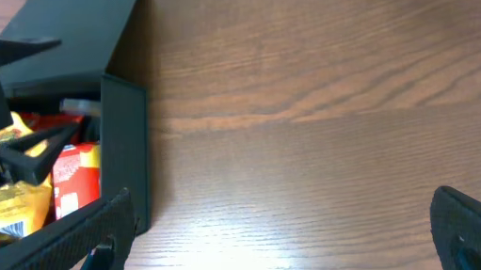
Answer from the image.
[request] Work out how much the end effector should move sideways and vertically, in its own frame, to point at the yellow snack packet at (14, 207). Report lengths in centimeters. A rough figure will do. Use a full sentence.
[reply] To line the gripper up with the yellow snack packet at (14, 207) in its own frame, it should move 29 centimeters to the left and 17 centimeters down.
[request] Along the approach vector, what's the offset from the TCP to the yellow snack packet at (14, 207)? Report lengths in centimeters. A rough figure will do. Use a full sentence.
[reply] Only counting the approach direction, the yellow snack packet at (14, 207) is forward of the fingertip plane by 18 centimeters.
